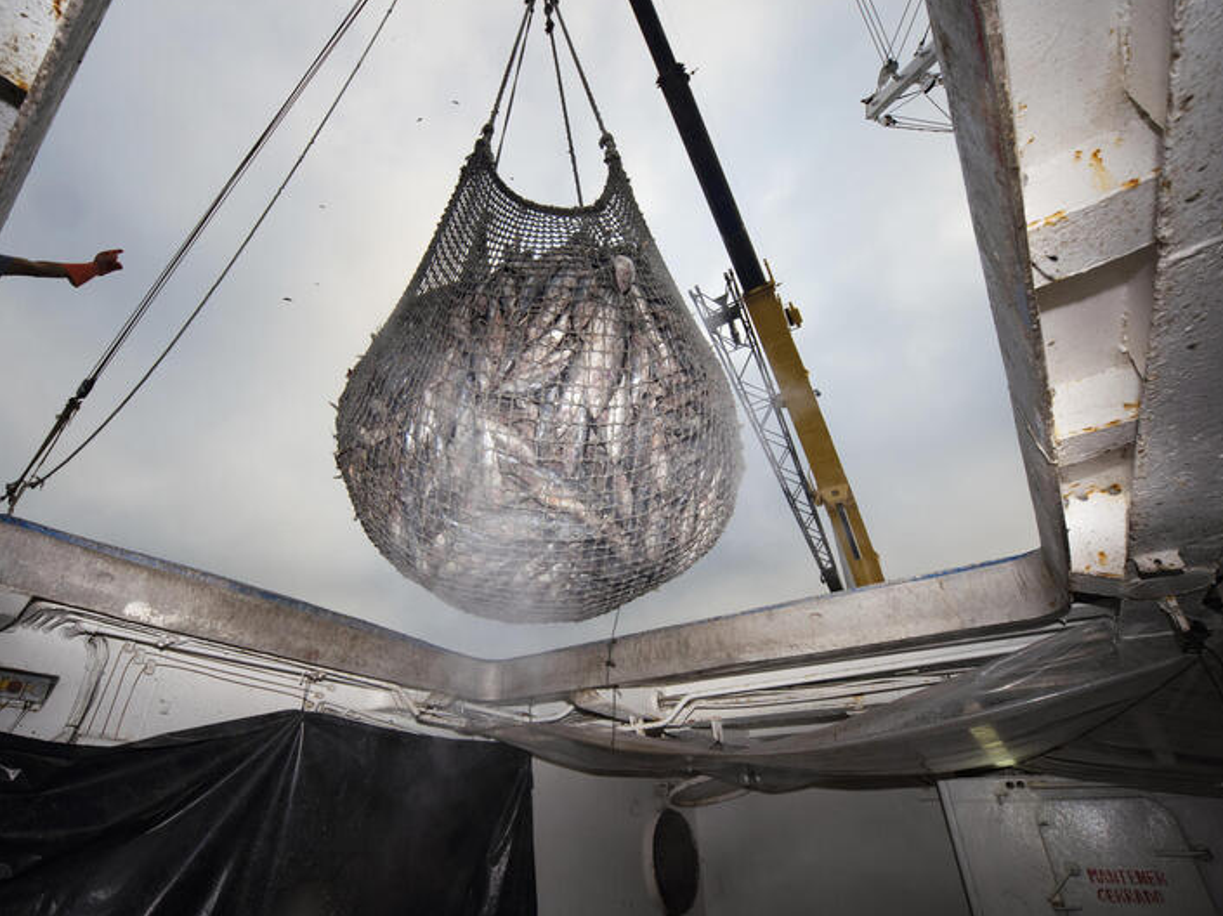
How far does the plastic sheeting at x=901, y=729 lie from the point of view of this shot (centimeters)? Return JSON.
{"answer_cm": 334.6}
